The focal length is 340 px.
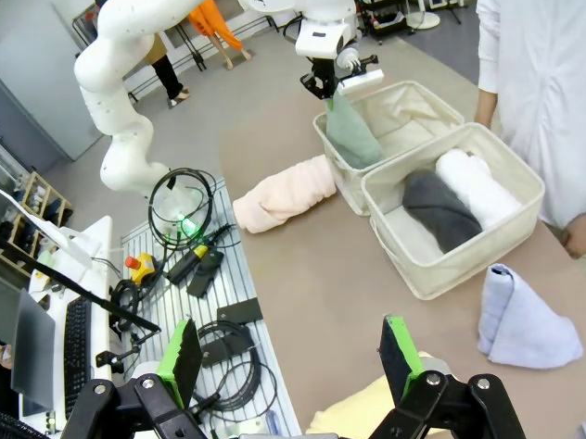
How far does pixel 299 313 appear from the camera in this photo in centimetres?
64.0

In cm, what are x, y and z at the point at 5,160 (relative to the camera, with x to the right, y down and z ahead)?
(-323.4, -68.5, 274.2)

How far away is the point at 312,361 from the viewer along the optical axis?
1.882ft

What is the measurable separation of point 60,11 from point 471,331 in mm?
4409

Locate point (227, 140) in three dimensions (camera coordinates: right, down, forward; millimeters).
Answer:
(-212, -257, 1060)

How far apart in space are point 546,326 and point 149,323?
84.7 centimetres

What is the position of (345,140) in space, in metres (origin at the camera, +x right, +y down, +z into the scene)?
(0.108, -0.164, 0.678)

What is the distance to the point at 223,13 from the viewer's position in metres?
3.449

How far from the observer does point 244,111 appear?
2.771 m

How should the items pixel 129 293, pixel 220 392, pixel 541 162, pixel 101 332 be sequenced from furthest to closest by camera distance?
pixel 129 293 → pixel 101 332 → pixel 220 392 → pixel 541 162

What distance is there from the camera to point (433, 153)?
616 millimetres

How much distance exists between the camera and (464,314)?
20.55 inches

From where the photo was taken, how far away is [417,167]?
0.627 m

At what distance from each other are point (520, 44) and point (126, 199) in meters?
3.027

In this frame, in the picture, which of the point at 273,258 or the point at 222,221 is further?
the point at 222,221

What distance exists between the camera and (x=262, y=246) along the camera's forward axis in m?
0.764

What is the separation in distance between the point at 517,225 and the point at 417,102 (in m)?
0.421

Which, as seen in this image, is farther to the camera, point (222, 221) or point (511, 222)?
point (222, 221)

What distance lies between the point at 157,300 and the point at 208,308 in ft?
0.666

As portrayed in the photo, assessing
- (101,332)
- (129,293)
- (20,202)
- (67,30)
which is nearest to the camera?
(101,332)

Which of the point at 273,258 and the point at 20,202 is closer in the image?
the point at 273,258

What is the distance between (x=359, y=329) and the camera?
58.0 cm

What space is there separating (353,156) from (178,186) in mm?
570
